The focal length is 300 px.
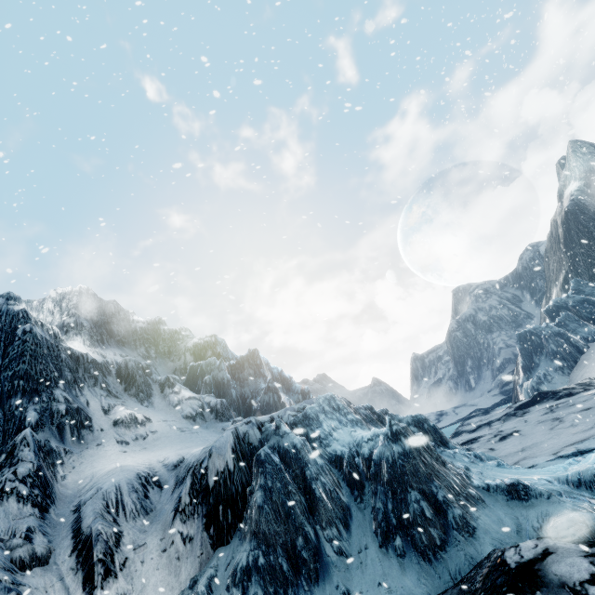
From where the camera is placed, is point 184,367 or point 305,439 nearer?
point 305,439

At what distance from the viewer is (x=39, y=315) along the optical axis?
100 feet

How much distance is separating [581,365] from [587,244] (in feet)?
77.4

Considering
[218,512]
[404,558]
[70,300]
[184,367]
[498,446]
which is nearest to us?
[404,558]

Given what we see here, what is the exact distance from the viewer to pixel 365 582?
6.32m

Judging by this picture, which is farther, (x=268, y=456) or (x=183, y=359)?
(x=183, y=359)

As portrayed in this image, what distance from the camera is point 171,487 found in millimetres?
10445

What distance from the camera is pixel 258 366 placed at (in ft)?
97.9

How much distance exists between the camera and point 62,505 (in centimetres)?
978

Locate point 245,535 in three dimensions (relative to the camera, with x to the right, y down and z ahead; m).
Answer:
(-1.33, 6.17, 7.69)

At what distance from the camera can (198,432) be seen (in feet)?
61.4

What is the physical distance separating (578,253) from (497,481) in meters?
53.0

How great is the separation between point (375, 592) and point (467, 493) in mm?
3151

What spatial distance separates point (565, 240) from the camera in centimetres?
4678

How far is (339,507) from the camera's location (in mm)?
7988

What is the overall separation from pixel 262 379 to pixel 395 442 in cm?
2149

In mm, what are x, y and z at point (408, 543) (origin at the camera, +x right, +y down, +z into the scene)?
(2489, 5508, 6664)

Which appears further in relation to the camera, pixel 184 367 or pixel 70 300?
pixel 70 300

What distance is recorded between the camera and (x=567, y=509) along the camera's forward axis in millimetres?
6105

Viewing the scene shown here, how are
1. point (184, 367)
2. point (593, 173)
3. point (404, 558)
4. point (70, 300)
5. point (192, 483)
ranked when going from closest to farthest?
1. point (404, 558)
2. point (192, 483)
3. point (184, 367)
4. point (70, 300)
5. point (593, 173)

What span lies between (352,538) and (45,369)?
19.3 metres

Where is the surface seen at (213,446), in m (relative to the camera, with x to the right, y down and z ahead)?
(-2.70, 4.80, 9.56)

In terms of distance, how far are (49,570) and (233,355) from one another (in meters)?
25.7
